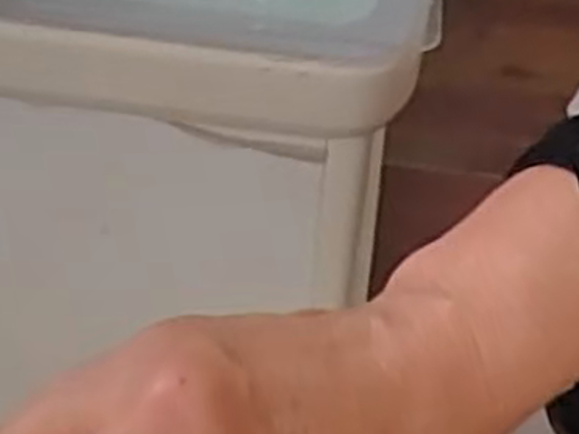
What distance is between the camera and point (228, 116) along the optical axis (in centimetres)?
40.1

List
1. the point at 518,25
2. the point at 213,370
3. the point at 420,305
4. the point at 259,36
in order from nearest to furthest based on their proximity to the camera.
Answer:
the point at 213,370 → the point at 420,305 → the point at 259,36 → the point at 518,25

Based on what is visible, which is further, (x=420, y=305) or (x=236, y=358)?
(x=420, y=305)

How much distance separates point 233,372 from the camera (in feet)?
0.813

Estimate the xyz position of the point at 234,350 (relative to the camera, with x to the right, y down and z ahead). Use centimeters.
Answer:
(-1.3, 3.2, 25.4)

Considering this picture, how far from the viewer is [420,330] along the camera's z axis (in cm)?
27.0

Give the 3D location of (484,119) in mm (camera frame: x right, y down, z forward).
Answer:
(183, -92, 978)

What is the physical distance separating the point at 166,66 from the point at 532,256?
0.168 m

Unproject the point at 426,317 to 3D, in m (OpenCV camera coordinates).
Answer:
(0.036, 0.026, 0.272)

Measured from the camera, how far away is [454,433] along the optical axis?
262mm

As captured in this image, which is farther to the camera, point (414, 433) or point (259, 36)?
point (259, 36)

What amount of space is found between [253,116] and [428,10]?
0.077 m

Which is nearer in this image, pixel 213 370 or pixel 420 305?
pixel 213 370

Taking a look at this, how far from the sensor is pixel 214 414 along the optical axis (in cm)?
24.1

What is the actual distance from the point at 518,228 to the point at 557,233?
0.011m

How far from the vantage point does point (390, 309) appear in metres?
0.277

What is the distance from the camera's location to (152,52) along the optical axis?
379 millimetres

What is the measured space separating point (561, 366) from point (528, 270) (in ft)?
0.084

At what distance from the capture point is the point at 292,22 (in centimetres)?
37.9

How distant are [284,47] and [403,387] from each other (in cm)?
15.7

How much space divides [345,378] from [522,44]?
2.911 ft

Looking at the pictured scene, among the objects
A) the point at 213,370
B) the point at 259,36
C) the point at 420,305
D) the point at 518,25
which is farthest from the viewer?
the point at 518,25

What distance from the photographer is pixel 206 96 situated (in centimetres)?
39.3
